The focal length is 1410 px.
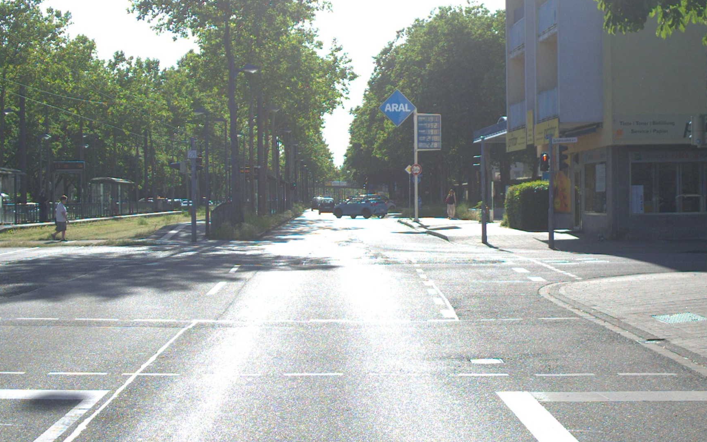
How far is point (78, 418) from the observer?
377 inches

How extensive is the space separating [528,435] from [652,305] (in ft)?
31.5

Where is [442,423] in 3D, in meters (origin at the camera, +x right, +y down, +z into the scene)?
(0.61, 1.37, 9.58)

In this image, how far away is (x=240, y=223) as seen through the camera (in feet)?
168

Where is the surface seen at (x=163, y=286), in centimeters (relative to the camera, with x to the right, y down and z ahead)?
(-311, 107, 2300)

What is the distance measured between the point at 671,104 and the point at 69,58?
34.7m

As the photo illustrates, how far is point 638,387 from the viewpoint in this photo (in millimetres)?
11283

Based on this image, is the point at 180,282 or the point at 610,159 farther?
the point at 610,159

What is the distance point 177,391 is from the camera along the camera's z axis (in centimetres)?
1100

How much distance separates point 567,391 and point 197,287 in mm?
12739

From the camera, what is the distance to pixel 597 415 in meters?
9.85

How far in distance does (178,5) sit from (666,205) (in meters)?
21.1

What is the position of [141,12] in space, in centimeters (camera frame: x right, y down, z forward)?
(-801, -779, 5303)

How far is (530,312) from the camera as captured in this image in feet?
59.8

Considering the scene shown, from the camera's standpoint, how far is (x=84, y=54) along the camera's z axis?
3087 inches

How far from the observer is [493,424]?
9597 mm

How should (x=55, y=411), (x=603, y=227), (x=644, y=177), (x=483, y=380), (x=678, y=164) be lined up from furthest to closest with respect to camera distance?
(x=678, y=164) → (x=603, y=227) → (x=644, y=177) → (x=483, y=380) → (x=55, y=411)

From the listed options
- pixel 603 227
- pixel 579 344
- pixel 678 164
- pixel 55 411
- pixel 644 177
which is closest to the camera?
pixel 55 411

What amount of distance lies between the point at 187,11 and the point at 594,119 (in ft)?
53.7

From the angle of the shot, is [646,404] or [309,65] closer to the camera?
[646,404]

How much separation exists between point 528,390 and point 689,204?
3649 cm

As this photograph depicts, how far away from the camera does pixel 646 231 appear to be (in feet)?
150
